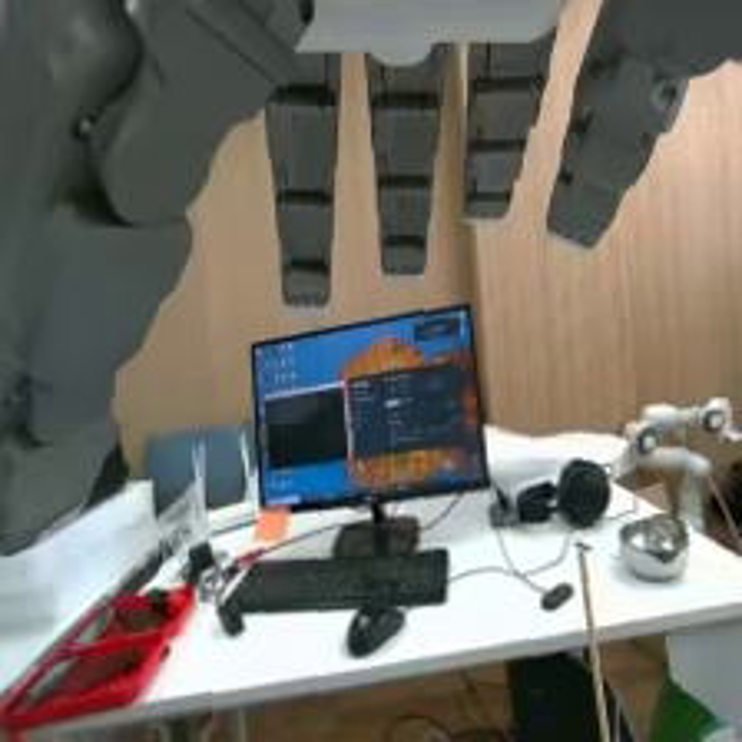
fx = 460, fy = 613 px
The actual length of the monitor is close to 535 millimetres.
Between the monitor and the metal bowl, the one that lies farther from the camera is the monitor.
